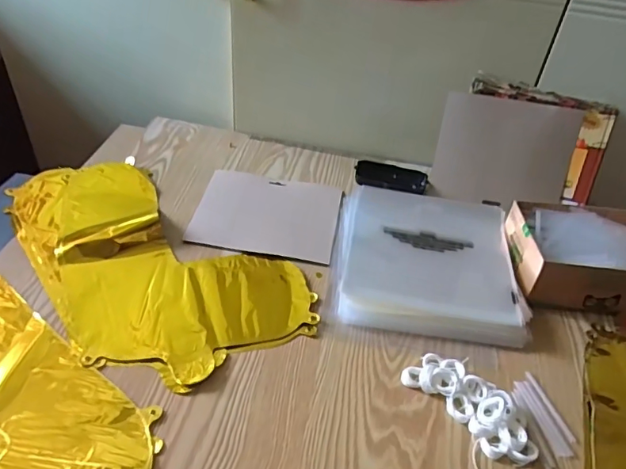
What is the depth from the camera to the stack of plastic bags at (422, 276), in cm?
62.3
